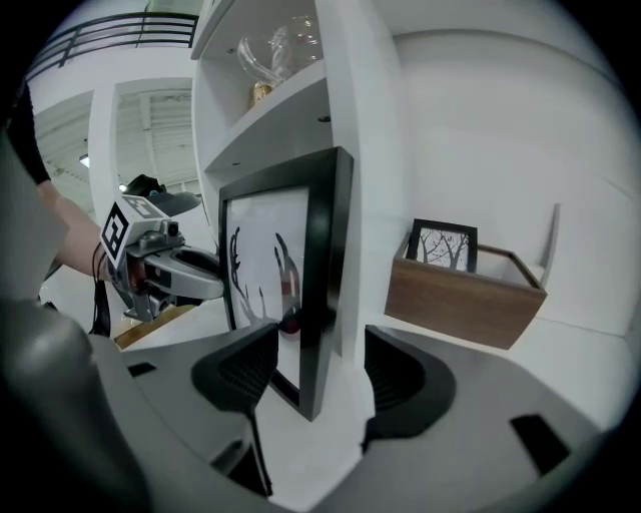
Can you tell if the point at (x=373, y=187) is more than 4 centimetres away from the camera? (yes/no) Yes.
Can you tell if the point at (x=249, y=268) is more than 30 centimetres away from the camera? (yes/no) No.
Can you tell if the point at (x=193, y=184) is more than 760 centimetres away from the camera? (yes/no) No.
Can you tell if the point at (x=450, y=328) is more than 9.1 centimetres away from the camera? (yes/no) Yes.
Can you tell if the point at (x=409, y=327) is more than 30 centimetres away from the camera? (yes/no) No.
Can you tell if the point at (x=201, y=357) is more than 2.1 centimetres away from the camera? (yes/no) Yes.
